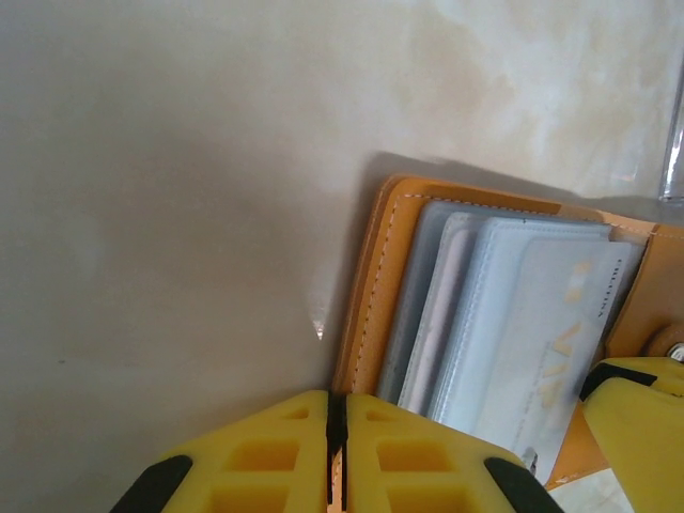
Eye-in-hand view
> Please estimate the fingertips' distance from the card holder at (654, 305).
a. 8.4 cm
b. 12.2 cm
b.
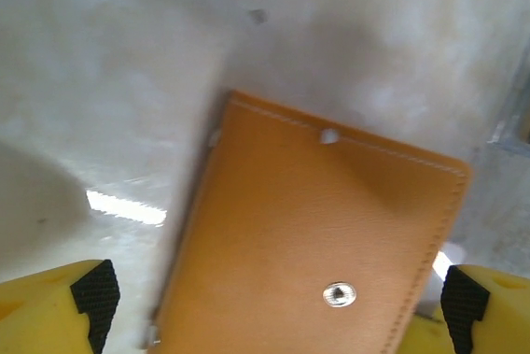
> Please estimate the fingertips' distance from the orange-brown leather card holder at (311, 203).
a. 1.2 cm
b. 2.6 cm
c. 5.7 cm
b.
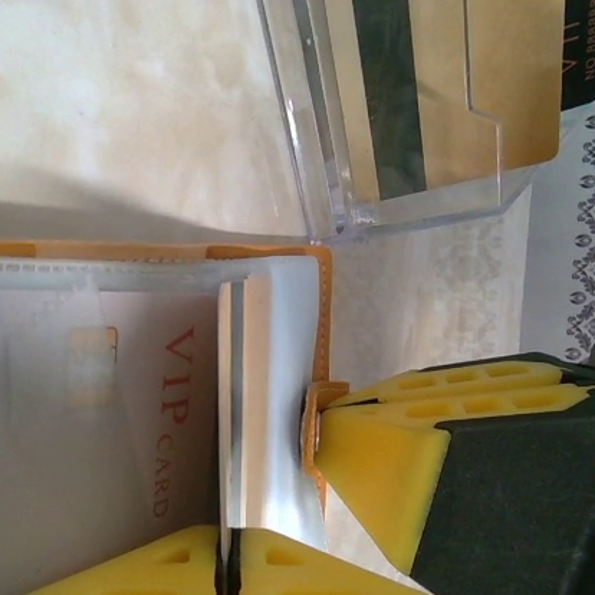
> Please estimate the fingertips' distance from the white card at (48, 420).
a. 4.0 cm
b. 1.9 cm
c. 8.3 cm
a.
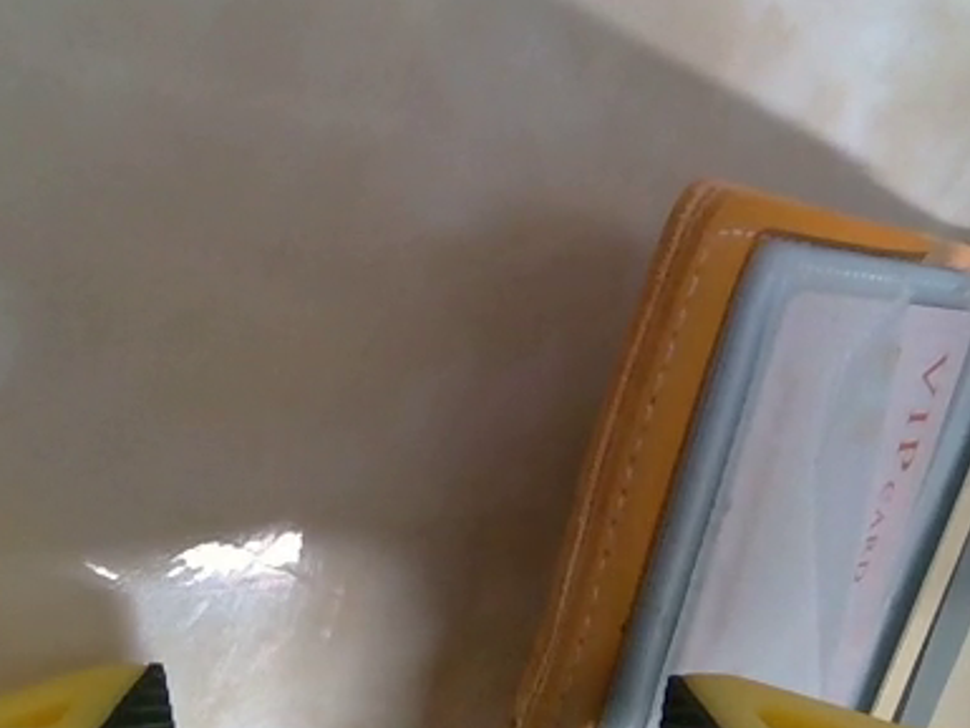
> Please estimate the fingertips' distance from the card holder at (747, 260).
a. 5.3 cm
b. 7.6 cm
a.
